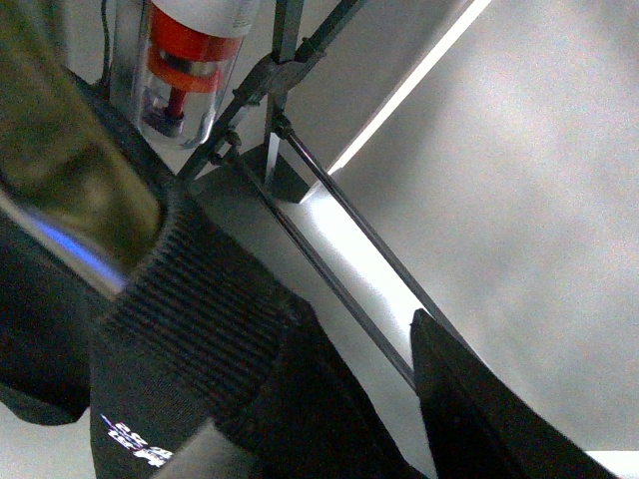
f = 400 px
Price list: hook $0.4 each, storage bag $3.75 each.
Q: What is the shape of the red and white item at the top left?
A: Roughly cylindrical
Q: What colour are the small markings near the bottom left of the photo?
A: They are mostly white.
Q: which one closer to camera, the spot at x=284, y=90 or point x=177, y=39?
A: point x=177, y=39
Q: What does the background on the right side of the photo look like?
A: It is a plain, pale grey surface.
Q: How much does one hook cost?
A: $0.4
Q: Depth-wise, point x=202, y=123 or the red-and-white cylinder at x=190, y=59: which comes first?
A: red-and-white cylinder at x=190, y=59
